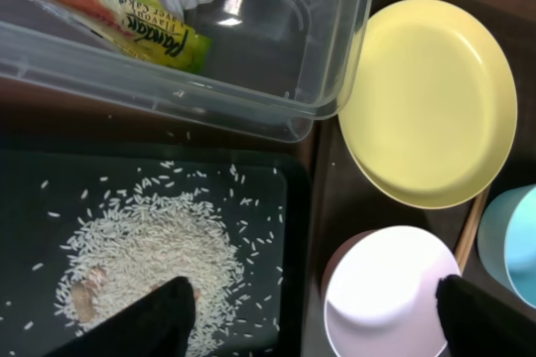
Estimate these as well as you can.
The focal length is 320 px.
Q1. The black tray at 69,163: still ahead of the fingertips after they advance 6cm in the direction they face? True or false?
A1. true

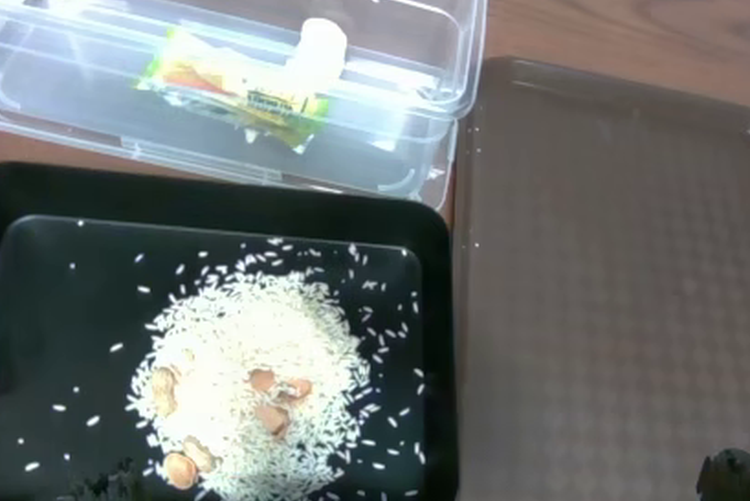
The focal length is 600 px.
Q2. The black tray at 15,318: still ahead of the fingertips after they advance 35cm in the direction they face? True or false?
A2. false

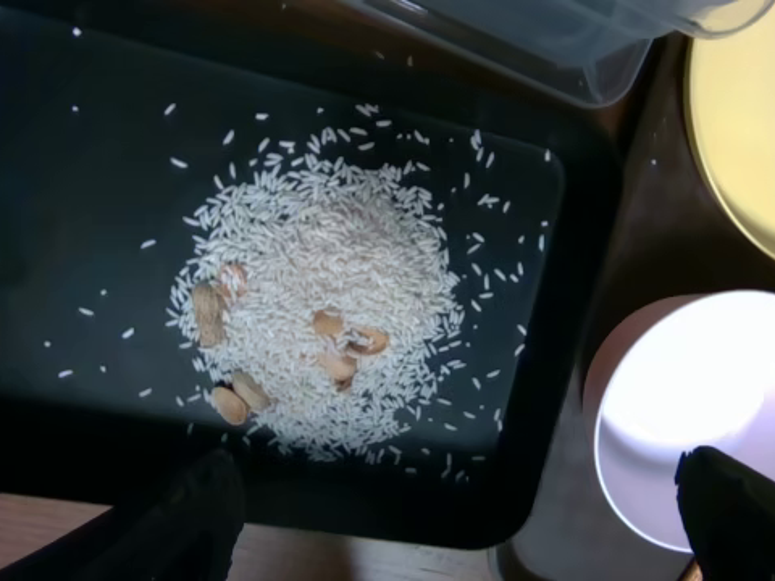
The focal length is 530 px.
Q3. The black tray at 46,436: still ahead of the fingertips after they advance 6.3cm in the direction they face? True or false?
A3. true

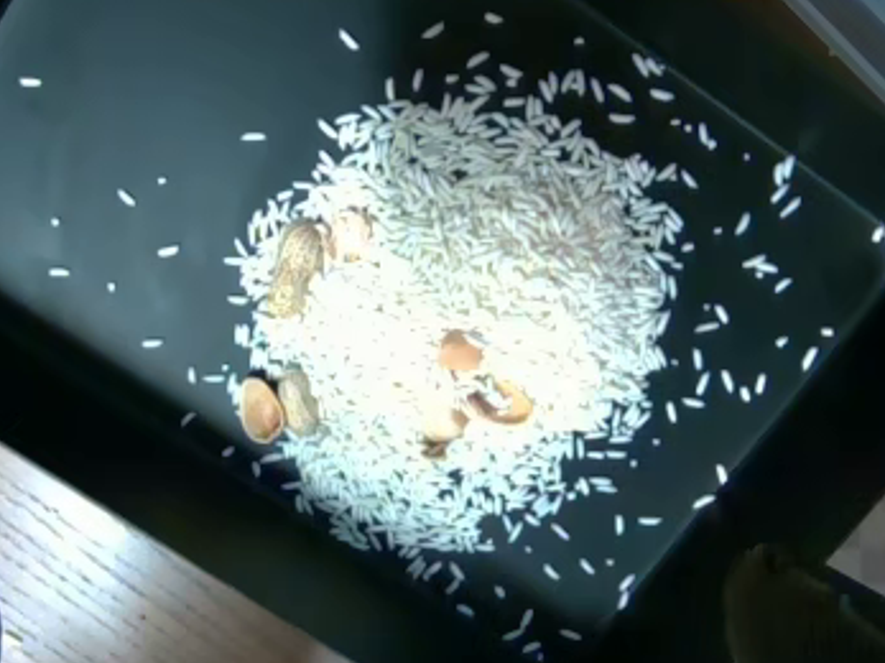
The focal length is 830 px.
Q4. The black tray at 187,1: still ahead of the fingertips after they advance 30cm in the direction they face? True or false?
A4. false

